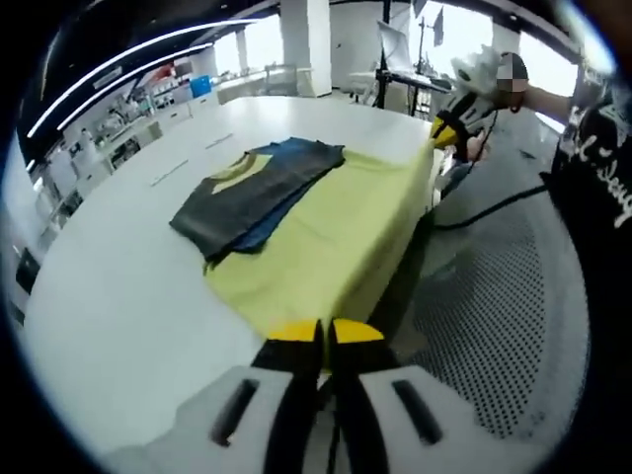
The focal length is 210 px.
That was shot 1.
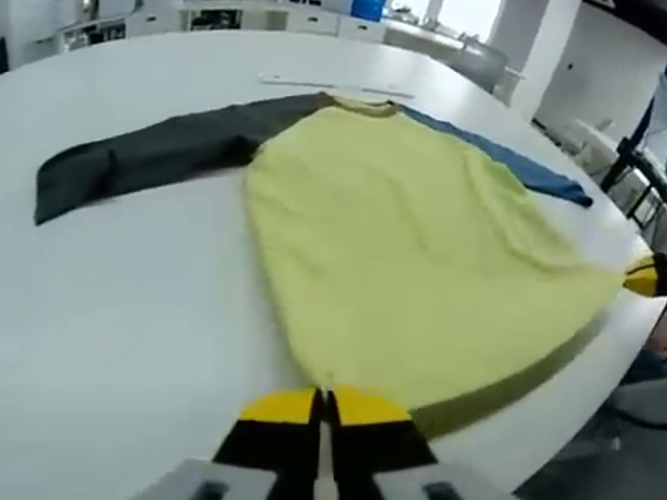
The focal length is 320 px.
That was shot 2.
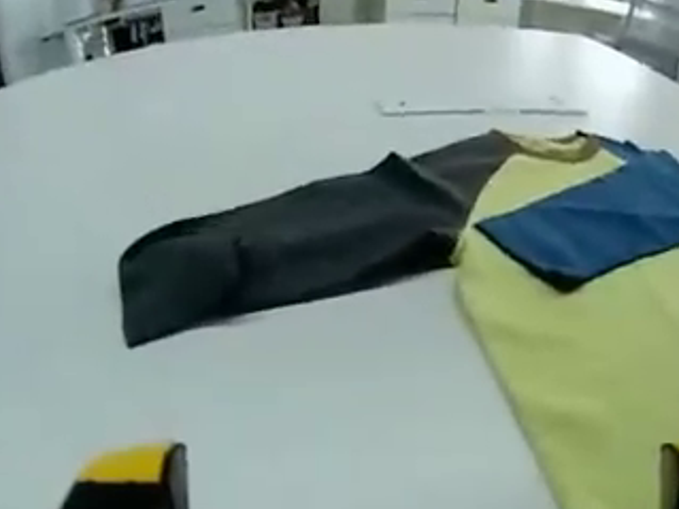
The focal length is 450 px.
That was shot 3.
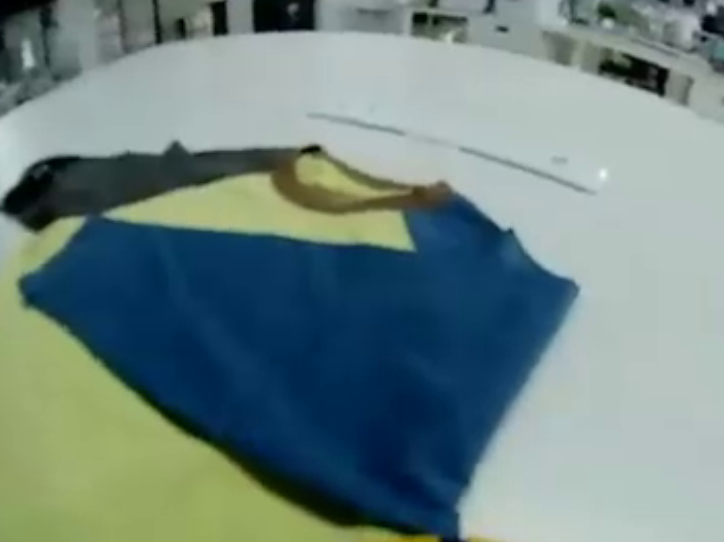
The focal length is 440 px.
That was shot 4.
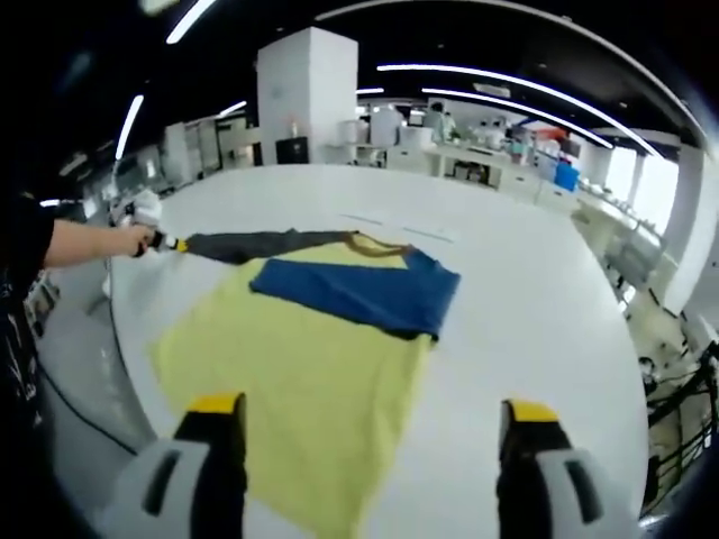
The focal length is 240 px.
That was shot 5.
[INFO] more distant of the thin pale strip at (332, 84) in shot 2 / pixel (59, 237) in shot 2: The thin pale strip at (332, 84) in shot 2
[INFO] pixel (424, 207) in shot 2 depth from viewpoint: 277 millimeters
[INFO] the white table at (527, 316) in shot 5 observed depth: 294 millimeters
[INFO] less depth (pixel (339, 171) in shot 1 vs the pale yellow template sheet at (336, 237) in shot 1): The pale yellow template sheet at (336, 237) in shot 1
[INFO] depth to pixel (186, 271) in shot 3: 286 millimeters
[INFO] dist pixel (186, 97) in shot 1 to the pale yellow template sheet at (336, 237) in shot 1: 2995 millimeters
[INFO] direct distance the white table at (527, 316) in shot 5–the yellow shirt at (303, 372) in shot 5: 313 millimeters
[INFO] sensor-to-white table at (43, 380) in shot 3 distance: 233 millimeters
